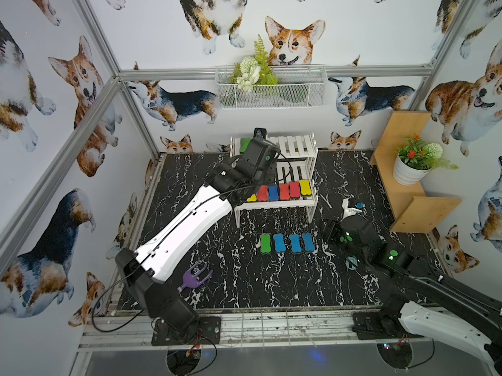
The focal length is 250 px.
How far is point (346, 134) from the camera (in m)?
1.221
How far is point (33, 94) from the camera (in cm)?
59.7
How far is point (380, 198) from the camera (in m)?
1.069
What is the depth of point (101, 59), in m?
0.872
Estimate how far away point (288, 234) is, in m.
0.954
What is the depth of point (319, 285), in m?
0.837
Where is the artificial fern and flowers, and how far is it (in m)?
(250, 72), 0.807 m
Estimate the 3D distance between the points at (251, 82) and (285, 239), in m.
0.577
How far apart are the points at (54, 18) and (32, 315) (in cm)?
76.3
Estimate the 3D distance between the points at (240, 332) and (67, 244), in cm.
55.8
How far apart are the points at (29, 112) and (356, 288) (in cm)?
104.2
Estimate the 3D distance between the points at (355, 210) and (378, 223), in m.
0.366
